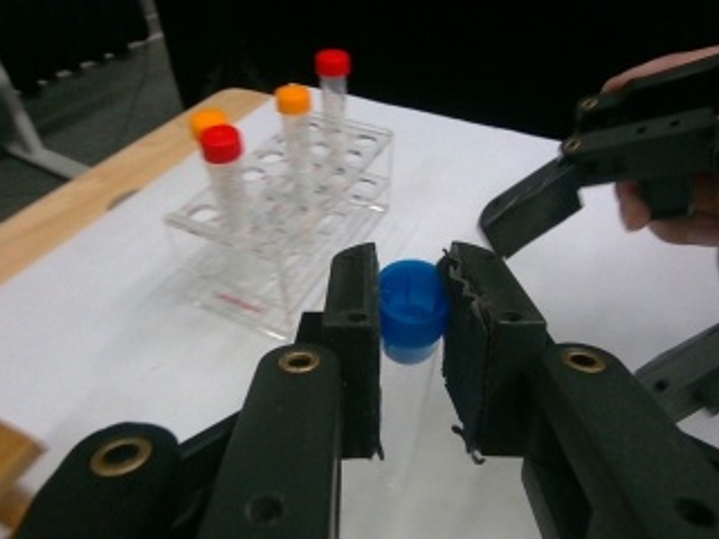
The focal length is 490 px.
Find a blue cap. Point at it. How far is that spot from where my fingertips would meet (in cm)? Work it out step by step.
Where the fingertips would meet: at (407, 302), depth ≈ 11.4 cm
Blue cap: at (414, 304), depth ≈ 9.8 cm
Ahead = object depth - fingertip depth = 9.8 - 11.4 = -1.6 cm
Right of the fingertips ≈ 0.0 cm
Down from the fingertips ≈ -0.1 cm
Distance = √(ahead² + right² + down²) = √((-1.6)² + 0.0² + (-0.1)²) = 1.6 cm
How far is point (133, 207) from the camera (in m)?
0.411
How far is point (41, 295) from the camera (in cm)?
33.7
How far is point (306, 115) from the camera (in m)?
0.300
